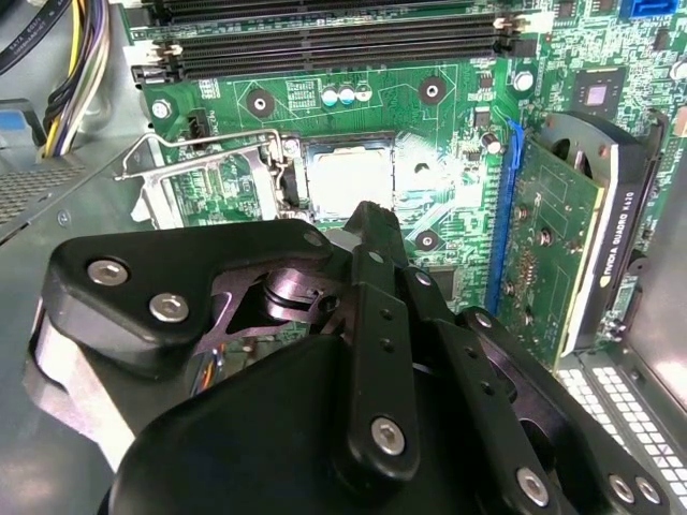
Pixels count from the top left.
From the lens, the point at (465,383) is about 8.5 cm away.
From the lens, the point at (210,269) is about 8.6 cm away.
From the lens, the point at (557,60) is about 17.7 cm away.
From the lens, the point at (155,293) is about 7.5 cm away.
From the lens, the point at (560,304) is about 16.1 cm away.
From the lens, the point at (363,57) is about 17.2 cm away.
